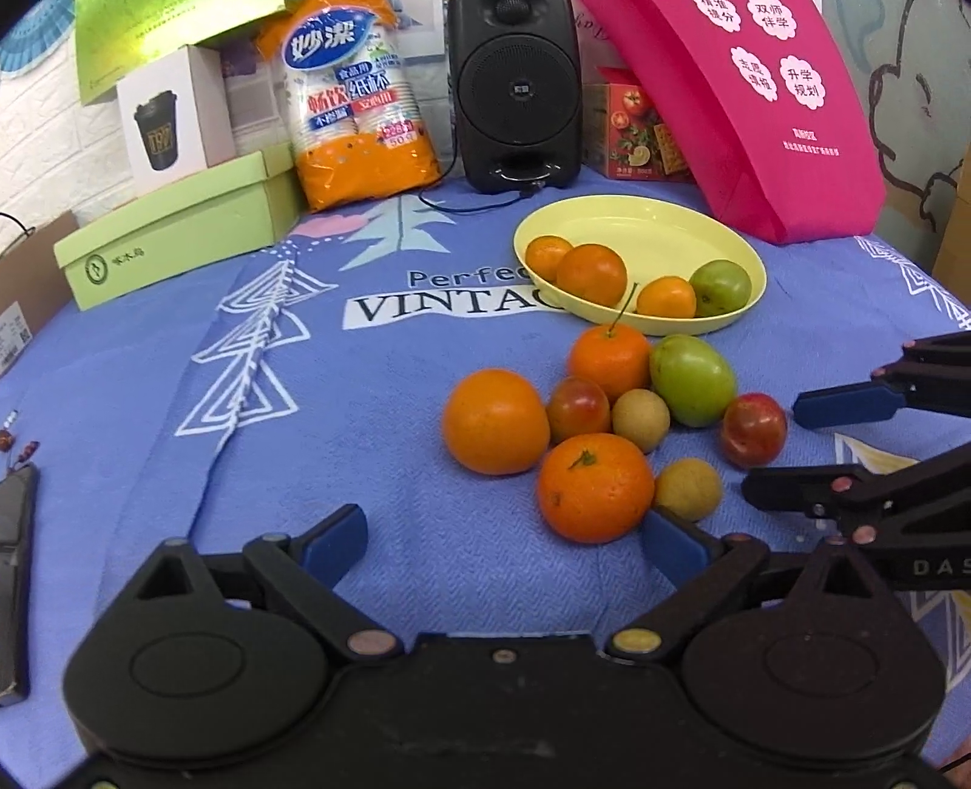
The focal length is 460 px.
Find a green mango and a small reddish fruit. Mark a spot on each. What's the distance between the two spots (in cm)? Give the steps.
Green mango: pixel (692, 379), depth ~ 17.5 cm
Small reddish fruit: pixel (577, 406), depth ~ 18.2 cm
Offset across the image ~ 4.9 cm
Depth offset = 18.2 - 17.5 = 0.7 cm
Straight-line distance = sqrt(offset across the image**2 + depth offset**2) = sqrt(4.9**2 + 0.7**2) = 4.9 cm
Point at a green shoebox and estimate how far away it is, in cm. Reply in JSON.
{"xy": [176, 233], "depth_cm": 33.2}
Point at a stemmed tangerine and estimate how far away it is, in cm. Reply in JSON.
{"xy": [610, 358], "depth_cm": 19.5}
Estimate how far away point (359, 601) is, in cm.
14.1
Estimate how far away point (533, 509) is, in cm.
16.9
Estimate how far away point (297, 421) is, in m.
0.207
